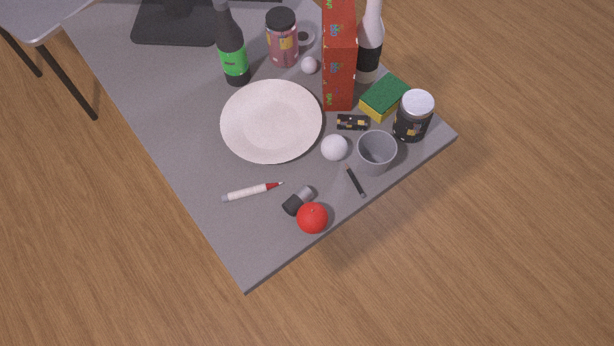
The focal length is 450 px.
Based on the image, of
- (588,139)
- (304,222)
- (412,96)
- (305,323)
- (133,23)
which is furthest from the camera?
(588,139)

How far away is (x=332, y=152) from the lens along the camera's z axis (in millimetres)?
911

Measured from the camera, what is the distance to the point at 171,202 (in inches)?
66.24

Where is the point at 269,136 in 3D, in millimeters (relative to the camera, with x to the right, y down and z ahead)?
(-82, -81, 982)

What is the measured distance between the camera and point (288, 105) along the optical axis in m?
1.02

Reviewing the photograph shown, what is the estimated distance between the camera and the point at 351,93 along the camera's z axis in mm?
956

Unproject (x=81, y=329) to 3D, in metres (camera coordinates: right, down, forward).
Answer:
(-0.747, 0.516, 1.478)

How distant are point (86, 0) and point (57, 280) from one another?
973 mm

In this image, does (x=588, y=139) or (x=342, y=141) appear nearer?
(x=342, y=141)

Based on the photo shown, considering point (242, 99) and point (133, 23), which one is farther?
point (133, 23)

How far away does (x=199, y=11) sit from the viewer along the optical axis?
115.6cm

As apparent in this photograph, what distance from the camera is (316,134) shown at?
37.67 inches

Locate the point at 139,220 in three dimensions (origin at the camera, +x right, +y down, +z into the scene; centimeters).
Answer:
(-62.0, 17.4, 165.3)

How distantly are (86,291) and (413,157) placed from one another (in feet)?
4.02

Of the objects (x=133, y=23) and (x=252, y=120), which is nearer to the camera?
(x=252, y=120)

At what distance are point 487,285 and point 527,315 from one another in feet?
0.49

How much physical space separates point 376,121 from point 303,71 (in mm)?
220

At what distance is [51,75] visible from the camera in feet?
6.50

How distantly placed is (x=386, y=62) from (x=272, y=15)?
3.604 feet

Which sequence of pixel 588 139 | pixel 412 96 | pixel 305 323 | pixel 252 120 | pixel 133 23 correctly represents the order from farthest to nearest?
pixel 588 139 > pixel 305 323 > pixel 133 23 > pixel 252 120 > pixel 412 96

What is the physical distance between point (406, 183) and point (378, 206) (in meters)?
0.15

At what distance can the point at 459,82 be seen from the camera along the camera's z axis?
1.92 meters

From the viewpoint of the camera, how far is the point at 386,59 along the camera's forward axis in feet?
6.50
